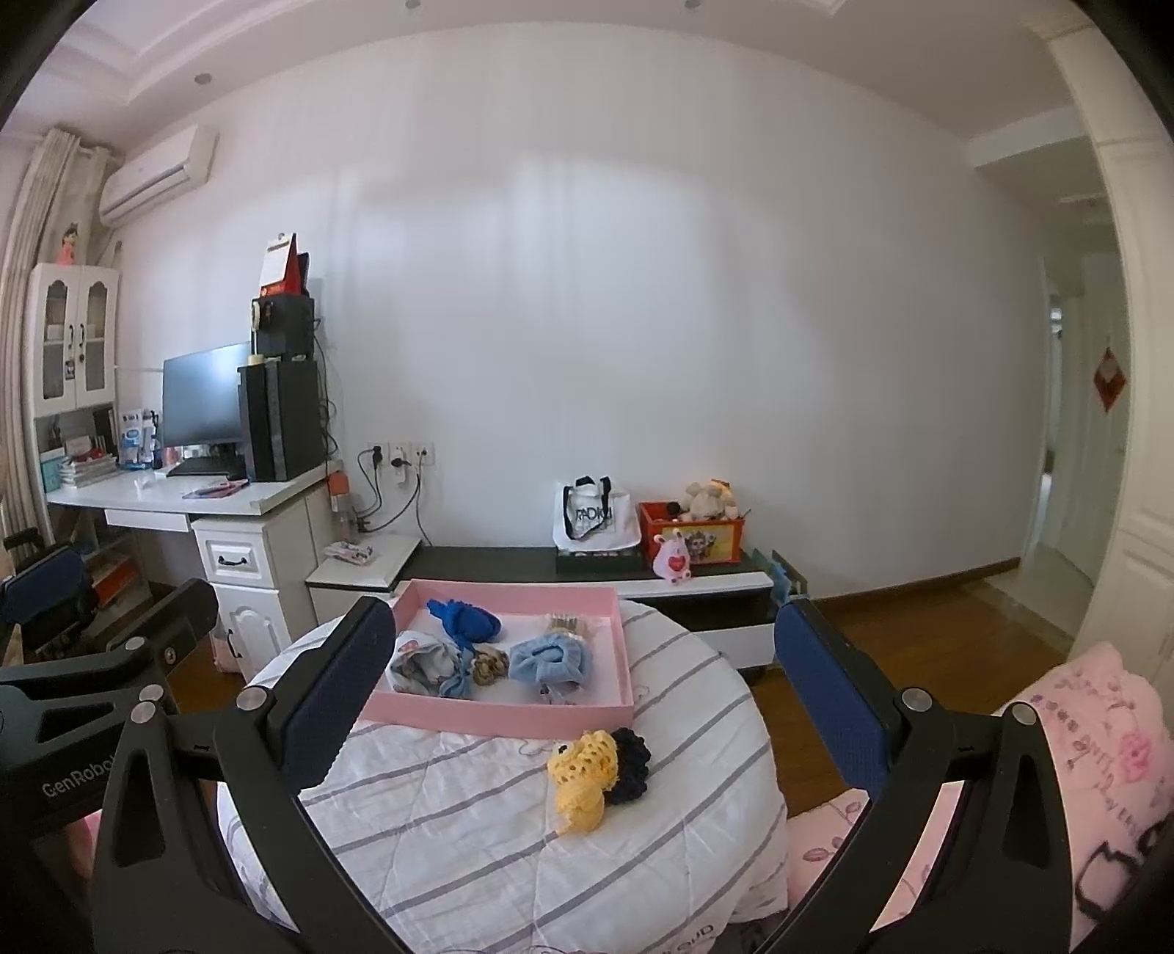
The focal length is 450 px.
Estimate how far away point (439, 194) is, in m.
1.490
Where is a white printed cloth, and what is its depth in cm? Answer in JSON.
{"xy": [438, 823], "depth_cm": 30.1}
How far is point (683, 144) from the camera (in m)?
1.477
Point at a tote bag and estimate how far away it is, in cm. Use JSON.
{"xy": [596, 518], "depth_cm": 165.1}
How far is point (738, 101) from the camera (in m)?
1.421
